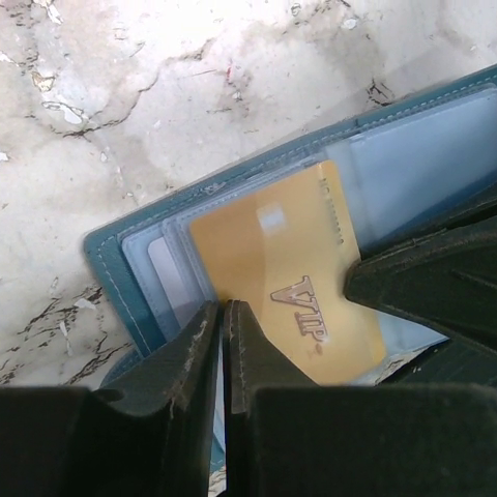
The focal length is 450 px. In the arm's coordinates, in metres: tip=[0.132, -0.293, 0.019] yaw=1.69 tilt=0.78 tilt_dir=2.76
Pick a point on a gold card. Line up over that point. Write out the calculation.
Gold card: at (275, 242)
Where the gripper would land: (210, 300)
Error right in the image ~ 0.019 m
Error up in the image ~ 0.021 m
Image right, in the arm's axes = (cos(yaw), sin(yaw)) = (cos(1.69), sin(1.69)) = (-0.119, 0.993)
Image up, in the arm's axes = (-sin(yaw), cos(yaw)) = (-0.993, -0.119)
Move = error right * image right + error up * image up = 0.019 * (-0.119, 0.993) + 0.021 * (-0.993, -0.119) = (-0.023, 0.016) m
New position = tip + move = (0.132, -0.293) + (-0.023, 0.016) = (0.109, -0.277) m
Length of the move = sqrt((-0.023)**2 + 0.016**2) = 0.028 m
Already lined up (within 0.02 m)? 0.028 >= 0.02, so no
